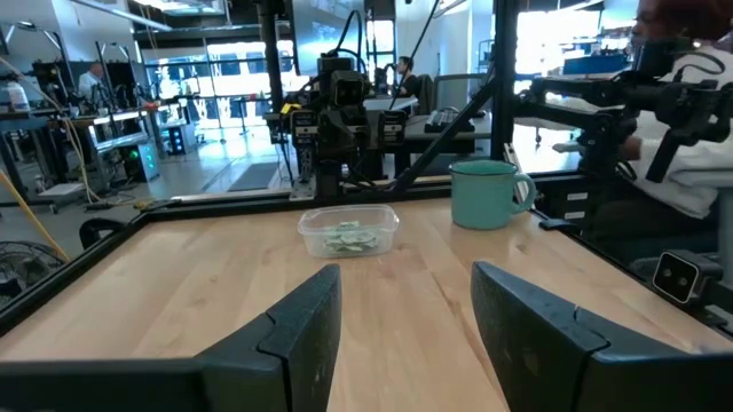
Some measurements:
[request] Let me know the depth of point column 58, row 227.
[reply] 294.3 cm
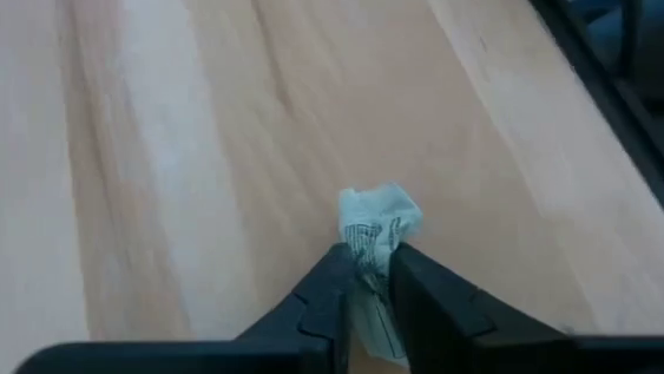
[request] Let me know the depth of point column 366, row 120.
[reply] 13.6 cm
